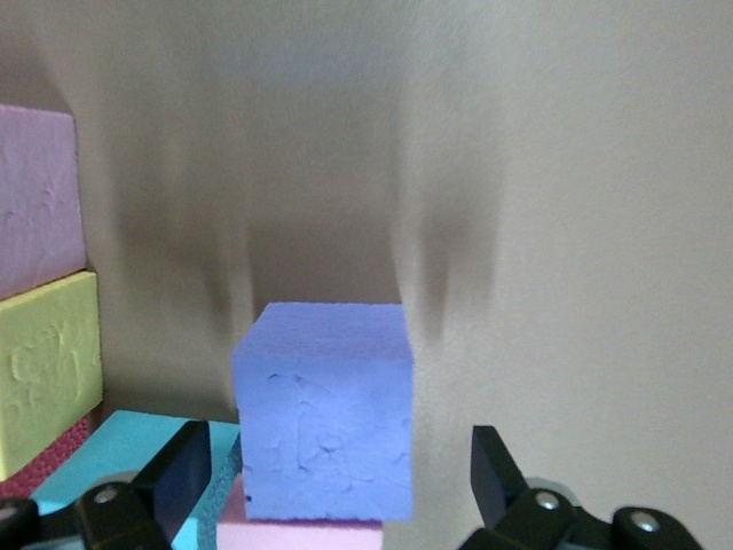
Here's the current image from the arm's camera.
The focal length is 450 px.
Specify the displacement of the fingertips to the yellow block located at (49, 323), resolved along the gripper's left-right, up-down and forward-back axes. Reply in plain English. Answer: It needs 0.113m to the left, 0.045m up and 0.008m forward.
fingertips to the pink block located at (237, 533), full move in tool frame pls
Reply in plain English. Answer: Go 0.035m to the left, 0.023m down and 0.016m back.
